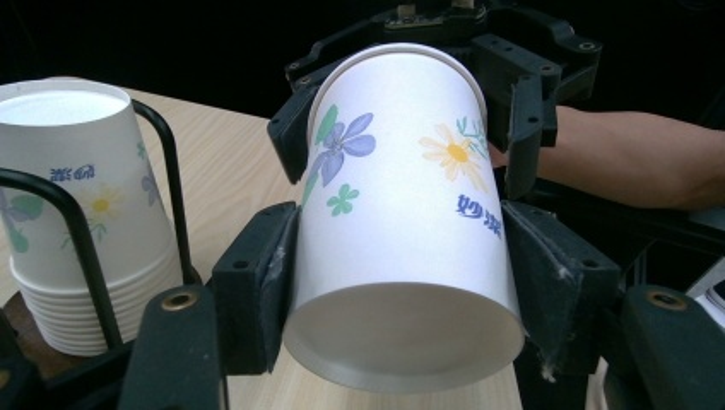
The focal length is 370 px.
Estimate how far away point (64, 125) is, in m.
0.140
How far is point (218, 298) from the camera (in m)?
0.066
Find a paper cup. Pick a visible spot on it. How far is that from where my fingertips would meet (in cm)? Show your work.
Where the fingertips would meet: pixel (394, 229), depth ~ 11.4 cm
Paper cup: pixel (404, 325), depth ~ 7.4 cm
Forward = object depth - fingertip depth = 7.4 - 11.4 = -4.0 cm
Right of the fingertips ~ -0.1 cm
Down from the fingertips ~ 1.7 cm
Total distance = sqrt(forward**2 + right**2 + down**2) = sqrt((-4.0)**2 + (-0.1)**2 + 1.7**2) = 4.3 cm
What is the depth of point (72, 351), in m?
0.193
